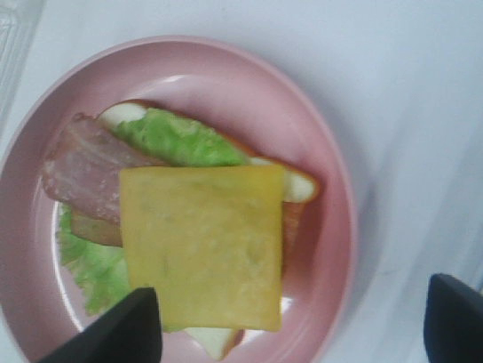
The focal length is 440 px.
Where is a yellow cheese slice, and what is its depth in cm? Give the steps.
Location: (201, 227)
Endpoints: (123, 248), (281, 248)
Size in the image = 281 - 123 = 158 px
Physical size ≈ 8.3 cm
Depth = focal length * physical size / size in the image = 440 * 8.3 / 158 = 23.1 cm
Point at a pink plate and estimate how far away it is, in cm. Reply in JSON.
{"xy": [206, 79], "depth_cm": 24.4}
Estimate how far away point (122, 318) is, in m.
0.097
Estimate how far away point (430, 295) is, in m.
0.115
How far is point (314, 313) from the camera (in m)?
0.230
